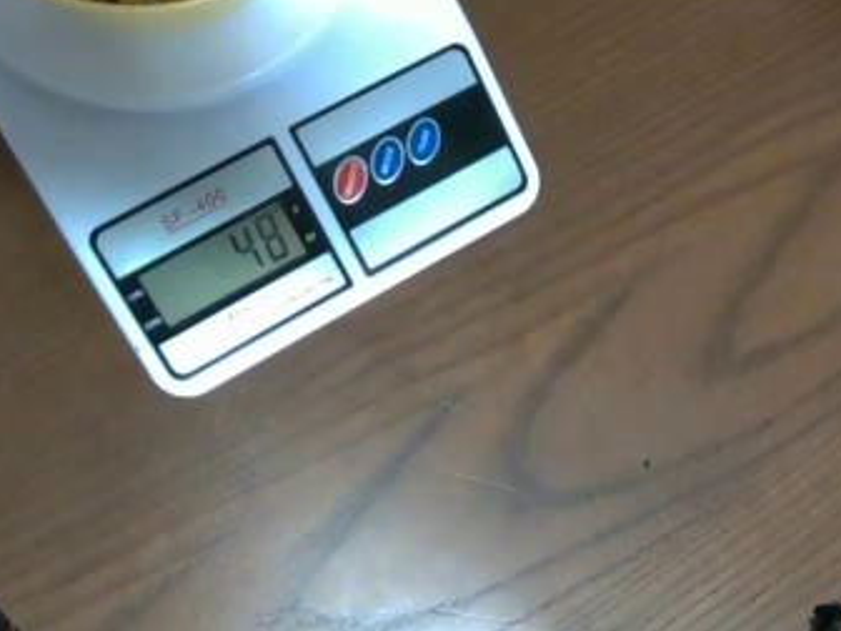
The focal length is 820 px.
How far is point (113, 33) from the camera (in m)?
0.218
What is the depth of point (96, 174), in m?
0.254
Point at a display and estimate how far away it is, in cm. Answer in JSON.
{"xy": [256, 246], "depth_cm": 27.1}
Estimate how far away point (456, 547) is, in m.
0.305
